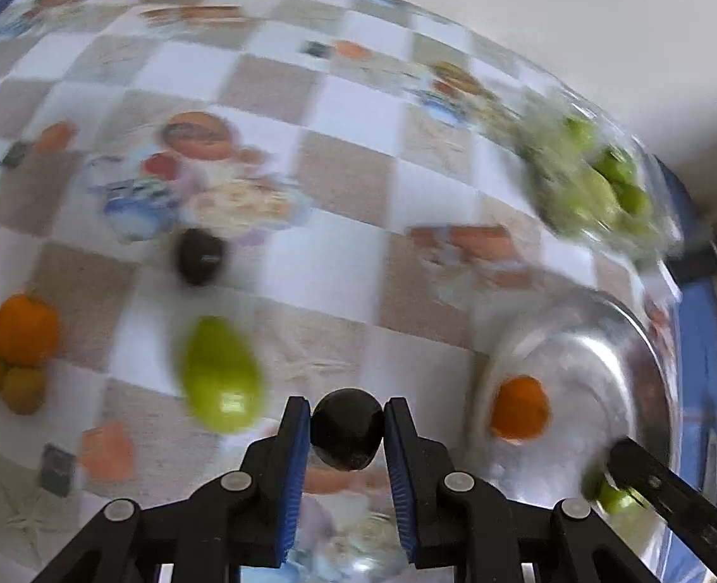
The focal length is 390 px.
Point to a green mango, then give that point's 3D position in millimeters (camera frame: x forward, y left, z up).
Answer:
(222, 374), at (152, 56, -34)

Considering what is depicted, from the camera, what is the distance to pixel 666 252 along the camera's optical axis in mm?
306

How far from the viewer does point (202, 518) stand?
6.3 centimetres

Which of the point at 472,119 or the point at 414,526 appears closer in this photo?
the point at 414,526

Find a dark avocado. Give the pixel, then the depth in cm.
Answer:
(345, 437), 11.4 cm

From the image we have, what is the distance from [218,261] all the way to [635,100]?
0.562 m

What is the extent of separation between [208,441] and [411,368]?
0.117m

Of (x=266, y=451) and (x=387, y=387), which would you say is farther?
(x=387, y=387)

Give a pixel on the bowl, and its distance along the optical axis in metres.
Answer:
(607, 329), 0.259 metres

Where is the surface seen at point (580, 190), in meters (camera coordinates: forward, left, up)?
(0.269, -0.179, 0.082)

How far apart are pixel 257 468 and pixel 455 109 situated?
0.312 m

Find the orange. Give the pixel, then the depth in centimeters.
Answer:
[520, 408], 19.5 centimeters

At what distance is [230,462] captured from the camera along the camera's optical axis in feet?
0.553

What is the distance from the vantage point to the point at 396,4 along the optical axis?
0.336 metres

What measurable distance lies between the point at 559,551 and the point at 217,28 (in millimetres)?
368

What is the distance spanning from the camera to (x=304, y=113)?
0.248m

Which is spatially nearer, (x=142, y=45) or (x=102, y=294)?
(x=102, y=294)

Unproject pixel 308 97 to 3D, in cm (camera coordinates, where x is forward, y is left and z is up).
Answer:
(25.3, 3.4, 13.9)

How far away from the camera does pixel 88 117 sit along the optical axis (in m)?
0.195

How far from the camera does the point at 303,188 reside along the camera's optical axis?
0.750 feet

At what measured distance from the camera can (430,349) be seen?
0.731 feet
